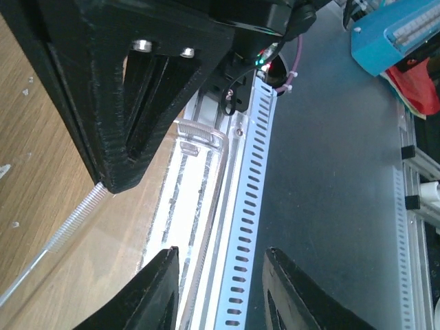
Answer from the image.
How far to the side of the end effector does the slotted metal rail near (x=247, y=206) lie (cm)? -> right by 3.4 centimeters
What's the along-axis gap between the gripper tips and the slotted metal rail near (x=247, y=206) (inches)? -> 8.2 inches
